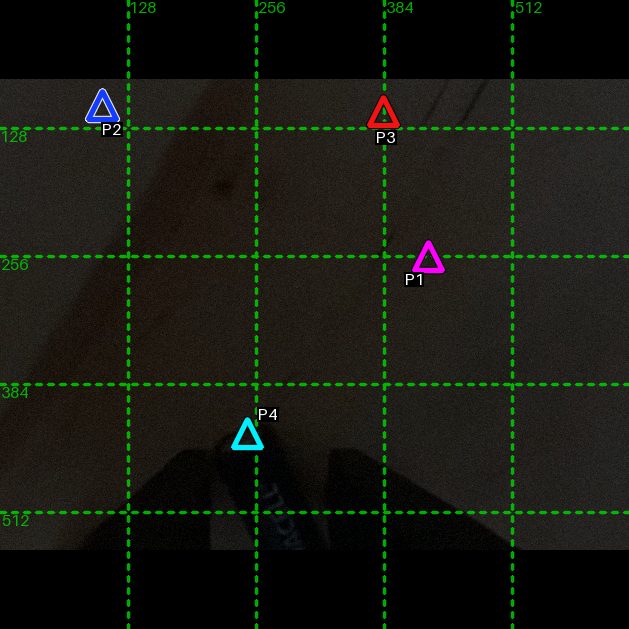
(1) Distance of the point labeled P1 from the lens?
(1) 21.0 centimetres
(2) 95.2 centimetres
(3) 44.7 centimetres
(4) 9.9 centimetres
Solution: 4
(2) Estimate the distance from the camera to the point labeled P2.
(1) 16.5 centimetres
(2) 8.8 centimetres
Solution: 2
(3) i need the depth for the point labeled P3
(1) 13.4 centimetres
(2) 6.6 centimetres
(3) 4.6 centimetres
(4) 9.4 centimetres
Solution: 4
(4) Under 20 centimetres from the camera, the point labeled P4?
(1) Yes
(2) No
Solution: 1
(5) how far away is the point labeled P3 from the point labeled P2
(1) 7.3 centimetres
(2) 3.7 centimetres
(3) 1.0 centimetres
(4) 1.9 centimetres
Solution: 2
